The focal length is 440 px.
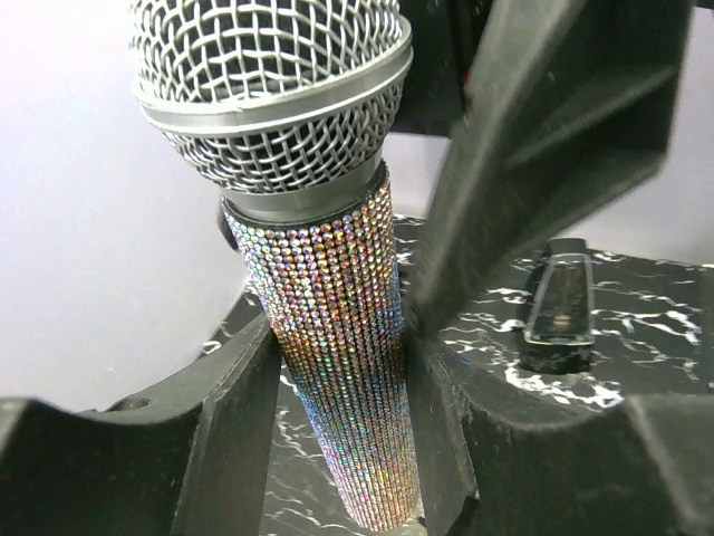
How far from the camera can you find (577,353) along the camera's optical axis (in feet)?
1.87

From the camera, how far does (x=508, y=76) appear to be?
81 mm

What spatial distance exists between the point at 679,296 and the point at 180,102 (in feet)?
2.44

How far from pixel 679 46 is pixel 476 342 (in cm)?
59.2

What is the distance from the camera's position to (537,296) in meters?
0.52

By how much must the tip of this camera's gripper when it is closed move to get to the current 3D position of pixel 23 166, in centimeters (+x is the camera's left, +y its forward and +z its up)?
(36.1, 33.2, 13.5)

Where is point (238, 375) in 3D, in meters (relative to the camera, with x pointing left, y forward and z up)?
(0.023, 0.091, -0.022)

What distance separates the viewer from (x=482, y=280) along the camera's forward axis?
0.302ft

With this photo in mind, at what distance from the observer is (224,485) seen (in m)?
0.08

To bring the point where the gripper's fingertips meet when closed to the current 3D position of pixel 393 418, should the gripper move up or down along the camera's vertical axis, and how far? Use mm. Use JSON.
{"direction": "down", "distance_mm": 32}

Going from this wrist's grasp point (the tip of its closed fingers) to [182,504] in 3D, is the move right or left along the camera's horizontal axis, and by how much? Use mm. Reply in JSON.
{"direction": "left", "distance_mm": 23}

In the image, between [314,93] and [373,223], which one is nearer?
[314,93]

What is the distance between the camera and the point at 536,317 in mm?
542

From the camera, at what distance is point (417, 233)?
81.5cm

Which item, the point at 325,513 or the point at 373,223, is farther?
the point at 325,513

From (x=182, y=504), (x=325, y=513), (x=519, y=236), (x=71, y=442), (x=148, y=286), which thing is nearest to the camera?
(x=71, y=442)

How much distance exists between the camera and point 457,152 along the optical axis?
0.289 ft

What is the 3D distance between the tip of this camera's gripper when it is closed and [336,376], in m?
0.03

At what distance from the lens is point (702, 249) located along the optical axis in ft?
2.12

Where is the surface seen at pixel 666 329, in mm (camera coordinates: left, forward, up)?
(-438, 595, -80)

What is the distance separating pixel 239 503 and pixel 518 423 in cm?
6.3

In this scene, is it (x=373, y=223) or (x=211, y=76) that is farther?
(x=373, y=223)

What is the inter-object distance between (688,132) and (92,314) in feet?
2.64

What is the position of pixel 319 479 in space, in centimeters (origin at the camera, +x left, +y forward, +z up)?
(3.9, 58.5, -28.0)

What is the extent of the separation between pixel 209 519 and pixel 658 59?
0.434 feet

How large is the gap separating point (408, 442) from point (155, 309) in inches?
23.90

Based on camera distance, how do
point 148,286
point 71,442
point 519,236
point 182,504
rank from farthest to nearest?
point 148,286
point 519,236
point 182,504
point 71,442
